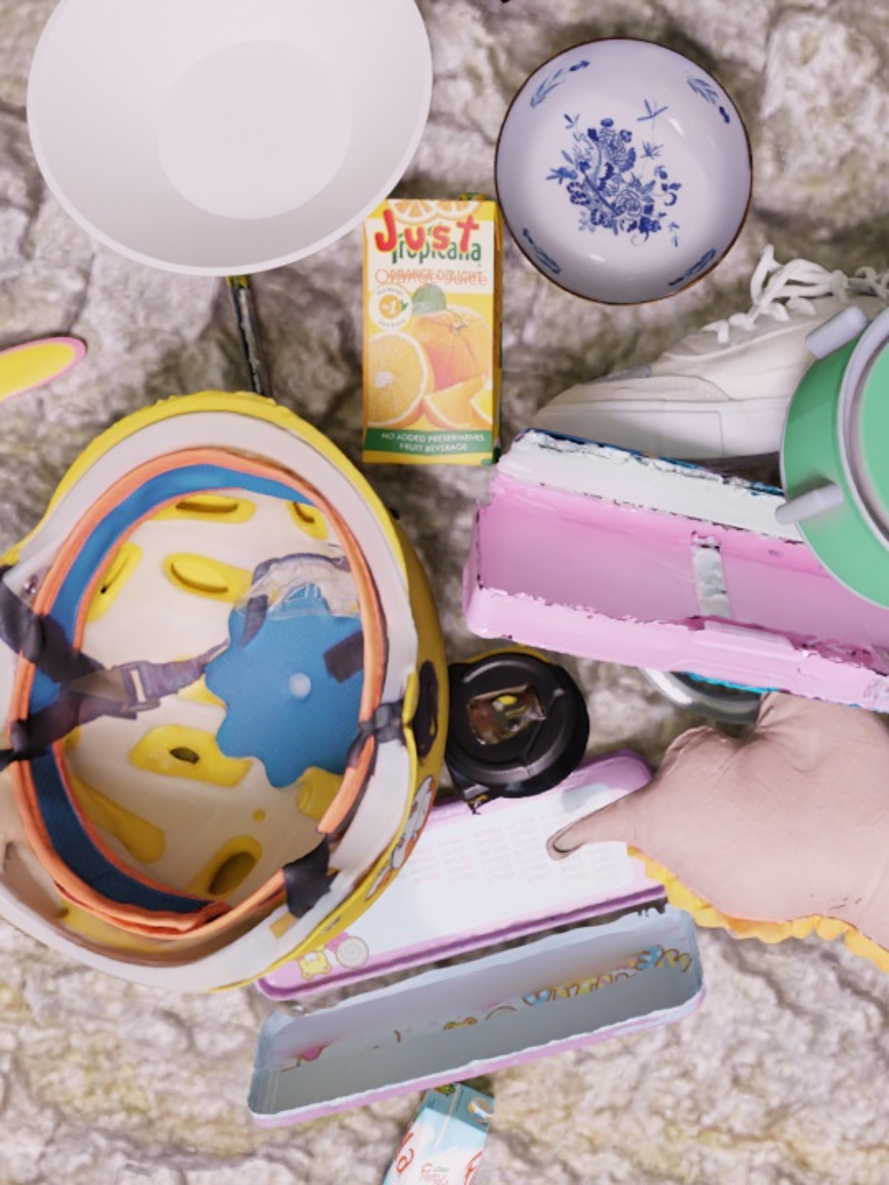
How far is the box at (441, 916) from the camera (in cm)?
70.7
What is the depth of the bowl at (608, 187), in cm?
67.7
